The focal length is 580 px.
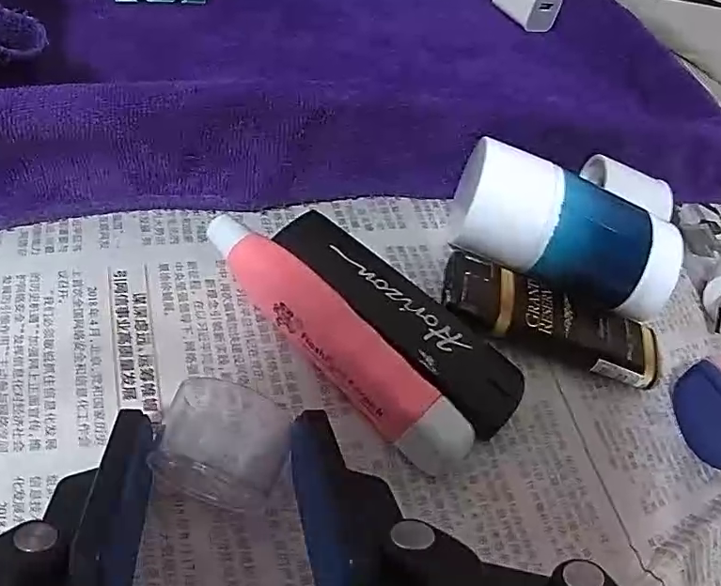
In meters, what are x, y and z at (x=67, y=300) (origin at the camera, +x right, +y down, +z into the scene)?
(-0.076, 0.002, 0.137)

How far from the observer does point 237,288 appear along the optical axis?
155mm

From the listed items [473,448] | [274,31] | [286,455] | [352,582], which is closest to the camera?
[352,582]

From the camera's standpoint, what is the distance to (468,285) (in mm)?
165

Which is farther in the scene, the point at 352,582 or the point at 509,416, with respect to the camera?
the point at 509,416

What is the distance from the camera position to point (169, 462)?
0.375ft

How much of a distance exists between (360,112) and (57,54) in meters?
0.12

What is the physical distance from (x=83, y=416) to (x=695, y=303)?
0.734ft

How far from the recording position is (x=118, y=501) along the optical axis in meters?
0.08

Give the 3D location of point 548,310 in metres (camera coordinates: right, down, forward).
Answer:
(0.057, 0.005, 0.169)

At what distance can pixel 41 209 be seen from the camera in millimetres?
144

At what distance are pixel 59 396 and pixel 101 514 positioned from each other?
5.8cm

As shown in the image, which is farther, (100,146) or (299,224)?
(299,224)

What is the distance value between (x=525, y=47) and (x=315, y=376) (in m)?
0.23

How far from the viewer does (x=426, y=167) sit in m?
0.18

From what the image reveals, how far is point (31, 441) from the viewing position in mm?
114

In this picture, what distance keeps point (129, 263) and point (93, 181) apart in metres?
0.03

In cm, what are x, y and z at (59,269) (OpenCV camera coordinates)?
(-8.1, -0.6, 14.2)

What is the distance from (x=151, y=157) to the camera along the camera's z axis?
0.480 feet

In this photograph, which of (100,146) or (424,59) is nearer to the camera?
(100,146)

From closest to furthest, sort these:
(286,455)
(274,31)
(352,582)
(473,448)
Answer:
(352,582) < (286,455) < (473,448) < (274,31)

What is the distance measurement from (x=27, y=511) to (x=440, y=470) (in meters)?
0.10

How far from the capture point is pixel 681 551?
0.458 ft
